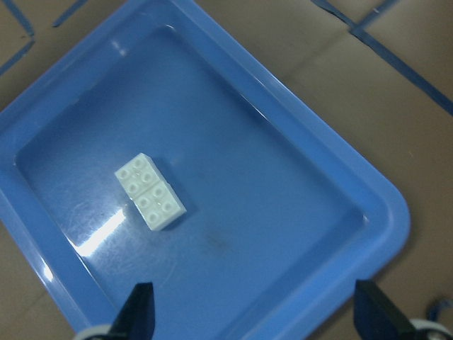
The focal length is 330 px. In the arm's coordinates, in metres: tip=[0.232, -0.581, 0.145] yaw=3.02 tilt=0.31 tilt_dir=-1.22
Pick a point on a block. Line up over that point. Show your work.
Block: pixel (153, 196)
Spot straight below the gripper: (265, 262)
Gap right in the picture ≈ -0.101 m
Gap up in the picture ≈ 0.061 m
Picture right, in the arm's axes = (cos(yaw), sin(yaw)) = (cos(3.02), sin(3.02)) = (-0.993, 0.121)
Picture up, in the arm's axes = (-sin(yaw), cos(yaw)) = (-0.121, -0.993)
Move = gap right × picture right + gap up × picture up = -0.101 × (-0.993, 0.121) + 0.061 × (-0.121, -0.993) = (0.093, -0.073) m
Target = tip + move = (0.232, -0.581) + (0.093, -0.073) = (0.325, -0.654) m
Length of the move = √(0.093² + (-0.073)²) = 0.118 m
Already lined up (within 0.02 m)? 0.118 ≥ 0.02, so no
